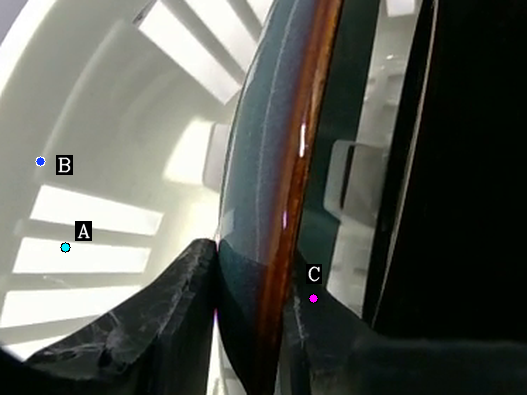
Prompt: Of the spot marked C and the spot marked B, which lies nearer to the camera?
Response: the spot marked C

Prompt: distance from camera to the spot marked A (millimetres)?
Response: 239 mm

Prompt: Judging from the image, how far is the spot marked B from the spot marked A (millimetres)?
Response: 43 mm

